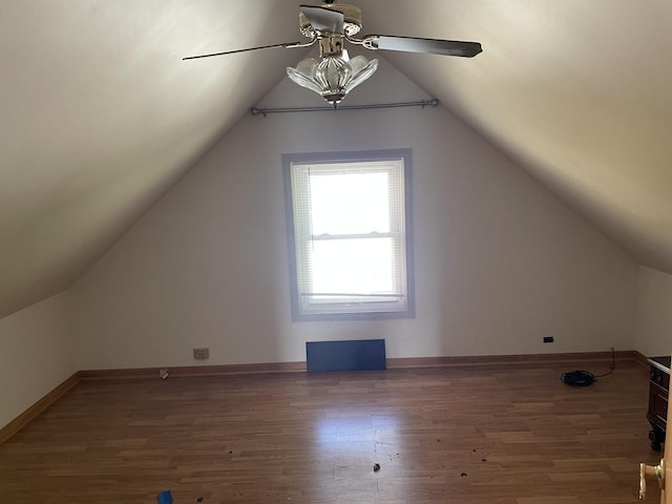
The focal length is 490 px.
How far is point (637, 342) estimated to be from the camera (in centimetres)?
430

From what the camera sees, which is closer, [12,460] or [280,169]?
[12,460]

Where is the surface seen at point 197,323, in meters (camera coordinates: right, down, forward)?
(-1.23, 0.64, 4.39)

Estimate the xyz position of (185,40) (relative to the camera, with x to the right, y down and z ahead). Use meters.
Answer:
(-0.61, -0.86, 2.01)

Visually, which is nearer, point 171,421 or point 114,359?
point 171,421

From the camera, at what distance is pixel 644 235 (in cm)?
327

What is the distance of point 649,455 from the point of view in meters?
3.00

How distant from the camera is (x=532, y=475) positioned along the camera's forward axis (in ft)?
9.45

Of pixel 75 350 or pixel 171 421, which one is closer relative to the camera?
pixel 171 421

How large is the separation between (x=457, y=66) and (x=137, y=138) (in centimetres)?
173

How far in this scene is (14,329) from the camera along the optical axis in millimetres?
3680

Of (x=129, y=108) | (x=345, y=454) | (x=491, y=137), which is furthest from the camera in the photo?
(x=491, y=137)

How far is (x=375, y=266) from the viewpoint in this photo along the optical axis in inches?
171

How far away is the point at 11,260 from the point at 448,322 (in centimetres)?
328

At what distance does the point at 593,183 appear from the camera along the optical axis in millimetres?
2869

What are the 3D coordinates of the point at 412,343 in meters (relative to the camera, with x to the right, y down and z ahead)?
(0.68, 0.82, 4.40)

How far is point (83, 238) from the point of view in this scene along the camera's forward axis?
11.3 feet

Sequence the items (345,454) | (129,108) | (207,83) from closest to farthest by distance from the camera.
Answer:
(129,108) < (207,83) < (345,454)

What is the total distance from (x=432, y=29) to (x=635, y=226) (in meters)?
1.90

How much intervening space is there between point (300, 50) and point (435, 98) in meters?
1.17

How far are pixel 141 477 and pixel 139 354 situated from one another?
1596 millimetres

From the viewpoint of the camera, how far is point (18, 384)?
3.71 m

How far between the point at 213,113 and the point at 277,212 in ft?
3.86
